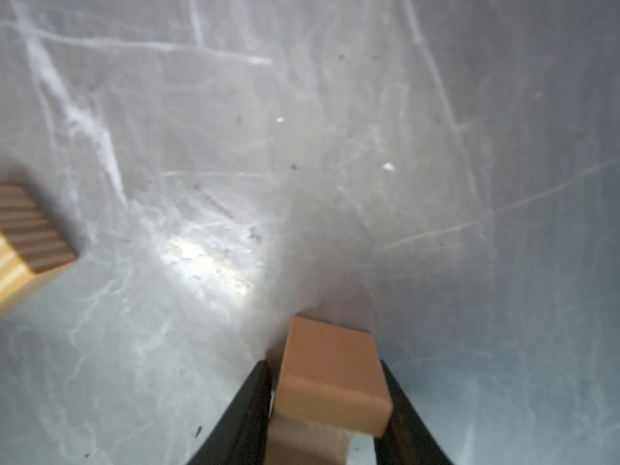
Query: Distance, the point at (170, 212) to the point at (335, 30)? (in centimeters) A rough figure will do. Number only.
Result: 7
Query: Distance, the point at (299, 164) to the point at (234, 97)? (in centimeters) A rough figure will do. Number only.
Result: 3
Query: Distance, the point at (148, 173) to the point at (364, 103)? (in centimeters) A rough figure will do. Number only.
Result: 7
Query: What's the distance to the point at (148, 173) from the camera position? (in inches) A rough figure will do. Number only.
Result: 3
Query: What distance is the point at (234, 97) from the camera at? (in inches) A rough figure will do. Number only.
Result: 3
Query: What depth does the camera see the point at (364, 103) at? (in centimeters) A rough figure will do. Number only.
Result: 8
